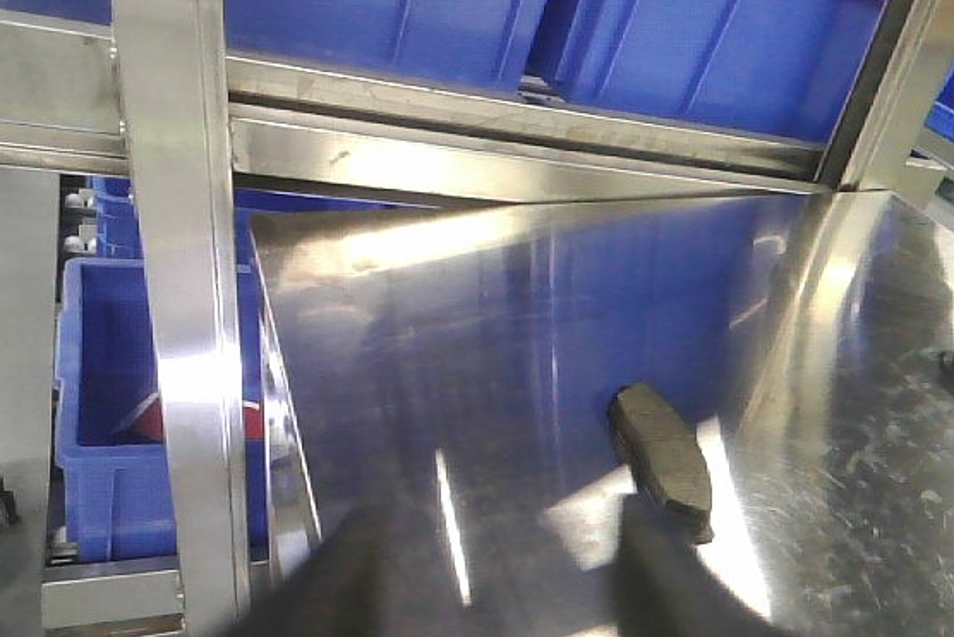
Would the grey conveyor remain out ahead of the end effector after it moves 18 centimetres forward?
yes
gripper has to go right for the grey conveyor?
no
